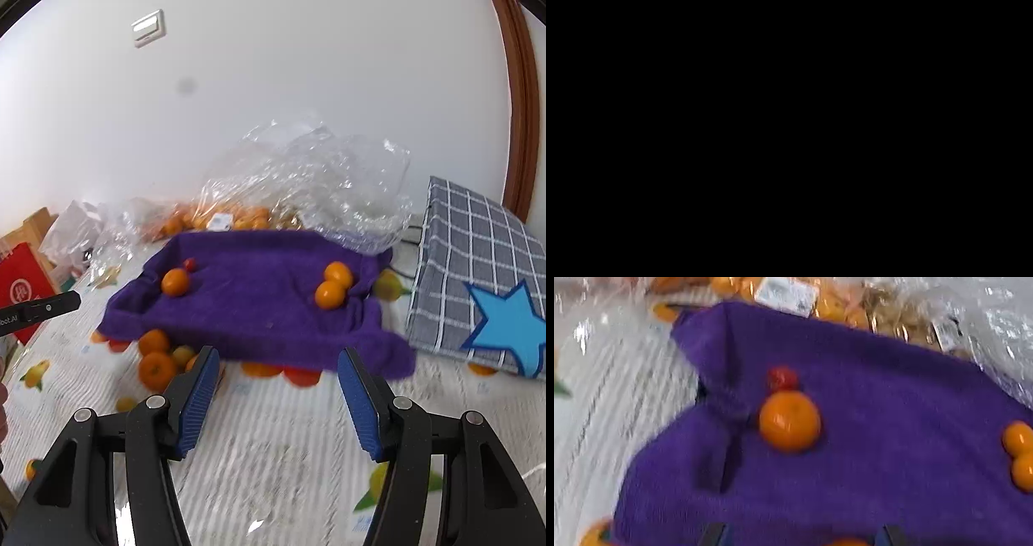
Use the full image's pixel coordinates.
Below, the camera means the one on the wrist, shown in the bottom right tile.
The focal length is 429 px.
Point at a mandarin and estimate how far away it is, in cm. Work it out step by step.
Location: (788, 421)
Opposite edges: (766, 399), (813, 445)
Span in the image = √((813 − 766)² + (445 − 399)²) = 66 px
True span ≈ 4.3 cm
Distance = focal length × true span / span in the image = 429 × 4.3 / 66 = 27.9 cm
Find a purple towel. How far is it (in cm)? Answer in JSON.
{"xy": [881, 445], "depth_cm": 32.6}
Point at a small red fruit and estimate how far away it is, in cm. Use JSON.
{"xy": [781, 378], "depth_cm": 32.1}
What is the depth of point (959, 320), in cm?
42.0
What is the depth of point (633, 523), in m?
0.205
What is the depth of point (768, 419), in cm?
27.7
